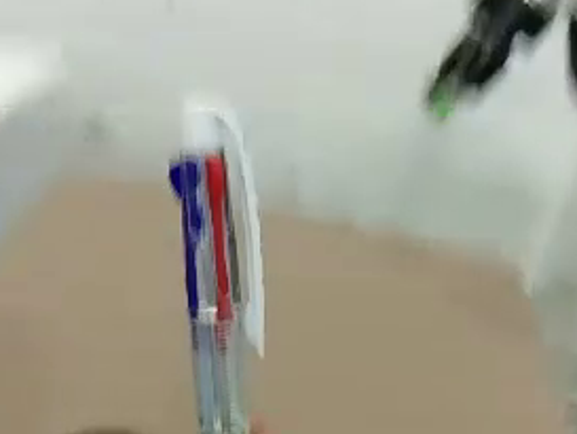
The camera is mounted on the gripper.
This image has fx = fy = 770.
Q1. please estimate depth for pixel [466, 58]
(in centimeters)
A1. 74.6

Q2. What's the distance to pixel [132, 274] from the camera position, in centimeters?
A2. 71.5

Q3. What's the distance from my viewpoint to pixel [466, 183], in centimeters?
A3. 183.0

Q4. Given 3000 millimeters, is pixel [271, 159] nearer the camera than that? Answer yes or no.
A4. Yes

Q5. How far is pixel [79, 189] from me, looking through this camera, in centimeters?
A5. 83.5

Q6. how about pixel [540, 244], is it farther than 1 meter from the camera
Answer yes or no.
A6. Yes

